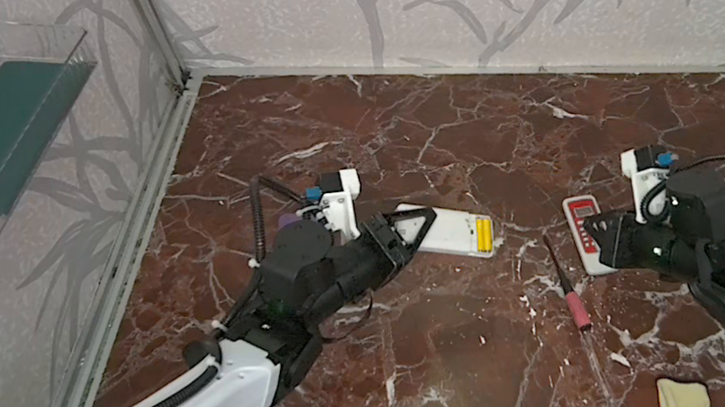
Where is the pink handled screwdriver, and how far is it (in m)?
(575, 301), 0.935 m
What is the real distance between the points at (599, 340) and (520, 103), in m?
0.461
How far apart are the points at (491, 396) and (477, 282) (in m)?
0.168
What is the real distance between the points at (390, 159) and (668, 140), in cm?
49.5
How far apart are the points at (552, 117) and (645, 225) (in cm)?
45.8
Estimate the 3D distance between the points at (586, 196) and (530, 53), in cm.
33.7
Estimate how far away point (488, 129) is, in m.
1.165
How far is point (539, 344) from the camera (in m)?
0.908
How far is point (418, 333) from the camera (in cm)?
92.4
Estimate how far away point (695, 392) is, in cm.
84.8
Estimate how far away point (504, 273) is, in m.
0.982
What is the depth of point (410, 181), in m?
1.093
